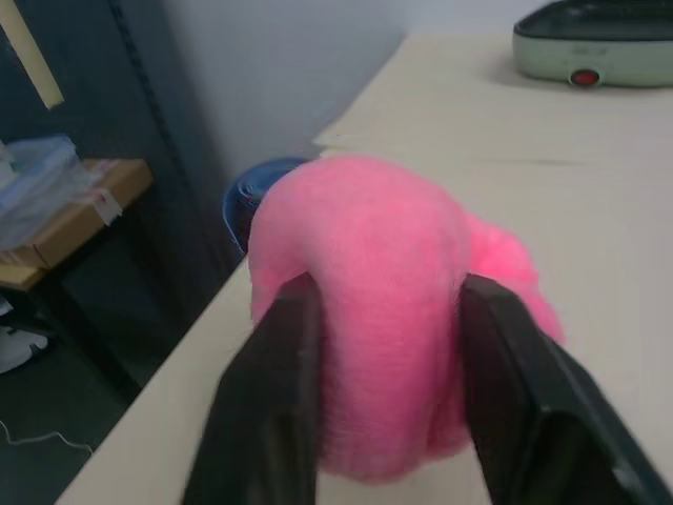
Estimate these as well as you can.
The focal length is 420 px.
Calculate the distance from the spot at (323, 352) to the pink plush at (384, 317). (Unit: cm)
It's about 1.4 centimetres.
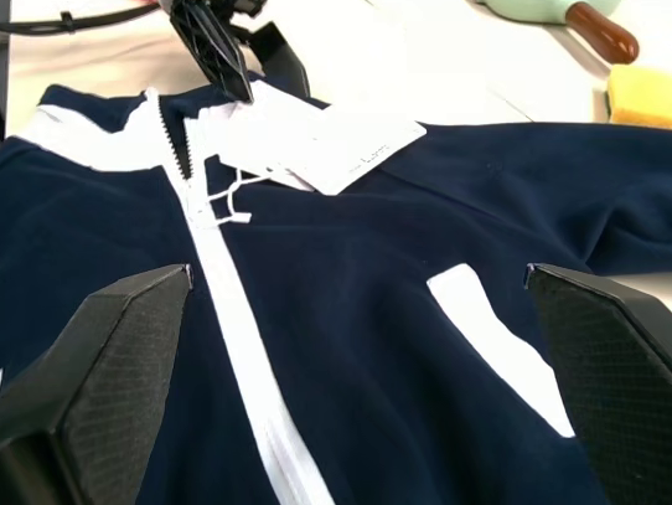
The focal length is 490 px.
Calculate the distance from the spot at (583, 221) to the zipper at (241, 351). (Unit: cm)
It's about 19.5 centimetres.
